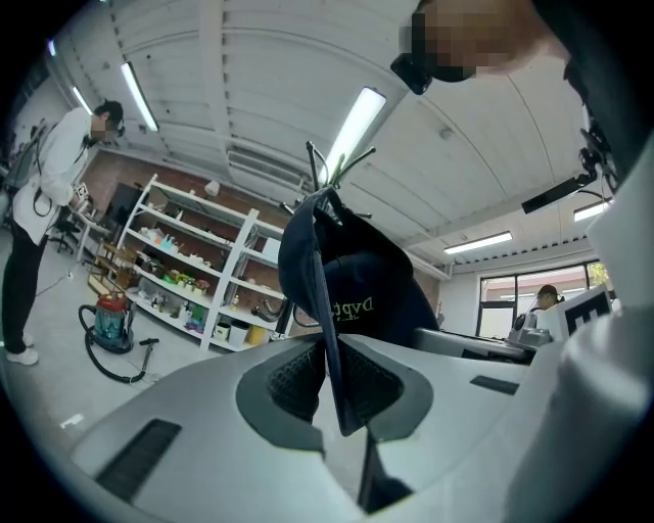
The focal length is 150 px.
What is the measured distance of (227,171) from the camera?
95.70 inches

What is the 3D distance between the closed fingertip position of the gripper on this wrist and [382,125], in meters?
1.716

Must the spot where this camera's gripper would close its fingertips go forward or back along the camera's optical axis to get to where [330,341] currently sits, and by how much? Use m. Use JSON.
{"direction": "back", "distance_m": 0.024}

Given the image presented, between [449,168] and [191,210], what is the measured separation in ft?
12.902

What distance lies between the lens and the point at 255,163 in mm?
2000

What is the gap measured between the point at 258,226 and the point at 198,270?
1.219 metres

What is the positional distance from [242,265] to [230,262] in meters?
0.560

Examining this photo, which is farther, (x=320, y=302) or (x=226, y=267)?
(x=226, y=267)

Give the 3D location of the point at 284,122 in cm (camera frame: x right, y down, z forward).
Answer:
(-53.6, -165.1, 145.6)

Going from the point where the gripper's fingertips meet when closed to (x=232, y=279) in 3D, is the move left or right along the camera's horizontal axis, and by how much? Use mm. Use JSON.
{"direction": "left", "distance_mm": 1231}

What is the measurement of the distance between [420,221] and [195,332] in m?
3.817

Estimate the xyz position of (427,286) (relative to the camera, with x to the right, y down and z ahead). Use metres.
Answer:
(2.650, 0.730, 3.749)

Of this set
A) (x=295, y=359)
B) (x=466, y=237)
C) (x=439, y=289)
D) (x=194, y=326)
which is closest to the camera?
(x=295, y=359)

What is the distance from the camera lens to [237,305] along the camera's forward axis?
2.193 metres

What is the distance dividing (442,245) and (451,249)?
0.714 meters

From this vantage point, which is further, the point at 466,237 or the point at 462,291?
the point at 462,291

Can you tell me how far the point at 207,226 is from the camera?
2.247 m

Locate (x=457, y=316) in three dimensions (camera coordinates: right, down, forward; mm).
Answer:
(3253, 1445, 3158)

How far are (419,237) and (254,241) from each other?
10.203 feet

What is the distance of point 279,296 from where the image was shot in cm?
194.0

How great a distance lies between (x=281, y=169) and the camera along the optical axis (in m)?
2.016

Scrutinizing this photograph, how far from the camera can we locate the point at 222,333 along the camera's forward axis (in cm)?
158.4

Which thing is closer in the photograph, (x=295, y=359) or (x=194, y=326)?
(x=295, y=359)

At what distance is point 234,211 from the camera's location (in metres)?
1.896

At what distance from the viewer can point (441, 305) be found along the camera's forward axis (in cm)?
366.4

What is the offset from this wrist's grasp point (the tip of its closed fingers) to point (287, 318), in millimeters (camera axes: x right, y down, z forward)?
(-130, 119, 319)

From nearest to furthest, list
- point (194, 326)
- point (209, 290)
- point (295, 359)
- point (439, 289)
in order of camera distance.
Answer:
point (295, 359) → point (194, 326) → point (209, 290) → point (439, 289)
